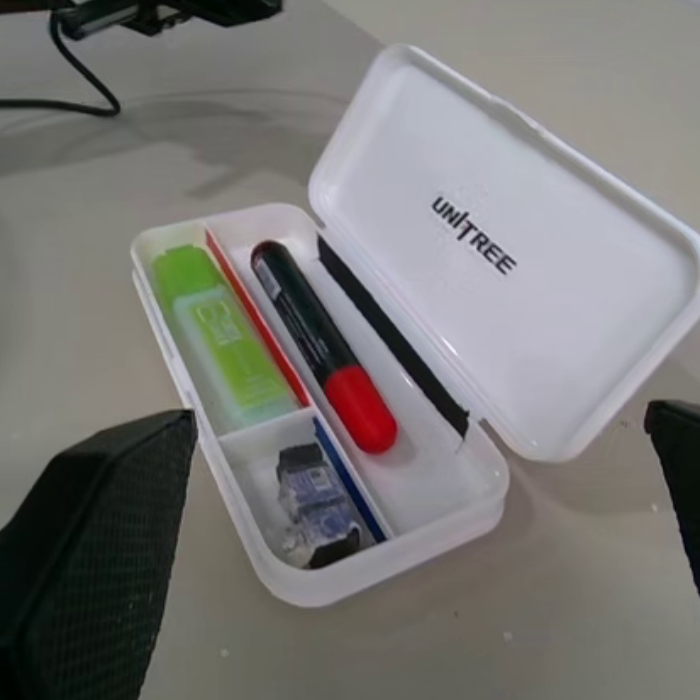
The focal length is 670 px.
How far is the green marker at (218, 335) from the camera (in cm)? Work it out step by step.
Physical span ≈ 2.9 cm
Edges: (182, 351), (249, 322)
Apparent span = √((249 − 182)² + (351 − 322)²) = 73 px
Distance from the camera = focal length × physical span / apparent span = 670 × 2.9 / 73 = 26.6 cm
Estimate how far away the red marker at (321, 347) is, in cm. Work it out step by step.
Physical span ≈ 1.7 cm
Edges: (305, 358), (341, 336)
Apparent span = √((341 − 305)² + (358 − 336)²) = 42 px
Distance from the camera = focal length × physical span / apparent span = 670 × 1.7 / 42 = 27.1 cm
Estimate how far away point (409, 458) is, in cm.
25.2
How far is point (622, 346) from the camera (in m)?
0.201
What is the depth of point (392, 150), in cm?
29.0
